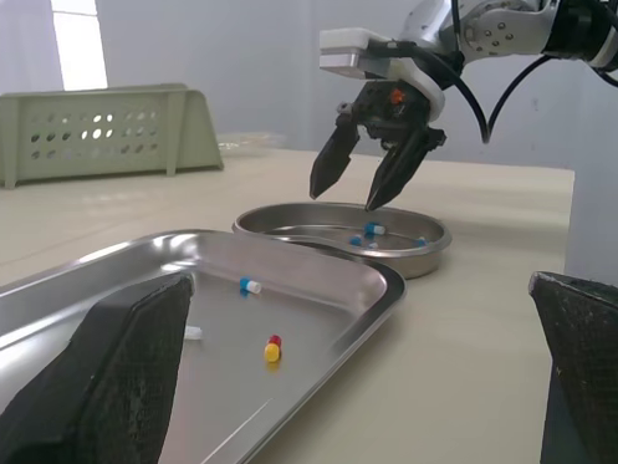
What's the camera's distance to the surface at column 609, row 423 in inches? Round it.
3 in
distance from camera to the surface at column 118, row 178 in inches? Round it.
27 in
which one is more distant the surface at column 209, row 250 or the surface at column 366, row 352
the surface at column 209, row 250
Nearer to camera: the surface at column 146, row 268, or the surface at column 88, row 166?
the surface at column 146, row 268
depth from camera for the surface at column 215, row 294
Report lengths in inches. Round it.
13 in
